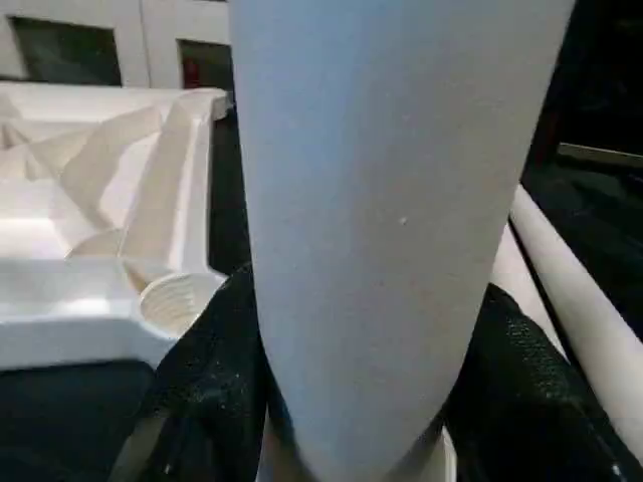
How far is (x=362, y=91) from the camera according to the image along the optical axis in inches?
1.72

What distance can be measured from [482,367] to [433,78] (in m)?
0.048

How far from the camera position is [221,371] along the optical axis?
0.062m

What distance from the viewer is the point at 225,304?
0.251ft

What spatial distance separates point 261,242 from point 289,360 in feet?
0.068

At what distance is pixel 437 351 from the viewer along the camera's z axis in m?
0.063

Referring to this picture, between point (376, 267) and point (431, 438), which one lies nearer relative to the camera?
point (376, 267)

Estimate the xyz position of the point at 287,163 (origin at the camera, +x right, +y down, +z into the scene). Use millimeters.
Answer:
(-4, -10, 51)

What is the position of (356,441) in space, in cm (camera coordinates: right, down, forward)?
(0.6, 3.4, 6.9)

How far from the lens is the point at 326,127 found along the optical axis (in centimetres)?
4.6

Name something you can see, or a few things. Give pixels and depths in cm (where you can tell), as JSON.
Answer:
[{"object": "round corner socket", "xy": [170, 298]}, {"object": "leg", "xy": [382, 201], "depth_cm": 4.9}]

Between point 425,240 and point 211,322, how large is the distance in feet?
0.136

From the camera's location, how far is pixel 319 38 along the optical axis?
4.3 cm

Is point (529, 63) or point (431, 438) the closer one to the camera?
point (529, 63)

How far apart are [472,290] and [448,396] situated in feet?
0.080

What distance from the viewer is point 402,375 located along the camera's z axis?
0.062 metres

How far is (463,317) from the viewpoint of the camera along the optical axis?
6.3cm
